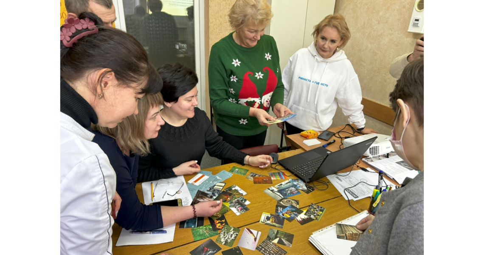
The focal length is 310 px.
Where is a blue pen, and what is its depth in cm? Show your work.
Position in the image: (148, 232)
Endpoints: (129, 232), (166, 231)
Size in the image = sqrt((166 - 129)**2 + (232 - 231)**2) = 37 px
Real size ~ 12.8 cm
Depth = focal length * real size / size in the image = 310 * 12.8 / 37 = 107.2 cm
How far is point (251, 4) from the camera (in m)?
1.558
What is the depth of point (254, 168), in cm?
149.7
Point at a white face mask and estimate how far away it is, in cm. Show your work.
Position in the image: (399, 143)
Endpoints: (398, 109), (410, 166)
Size in the image = sqrt((410 - 398)**2 + (166 - 109)**2) = 58 px
Real size ~ 14.9 cm
Depth = focal length * real size / size in the image = 310 * 14.9 / 58 = 79.6 cm
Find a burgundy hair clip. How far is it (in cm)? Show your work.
Position in the image: (76, 27)
Endpoints: (60, 36), (94, 23)
Size in the image = sqrt((94 - 60)**2 + (36 - 23)**2) = 36 px
Real size ~ 9.0 cm
Depth = focal length * real size / size in the image = 310 * 9.0 / 36 = 77.5 cm
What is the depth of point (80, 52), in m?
0.754
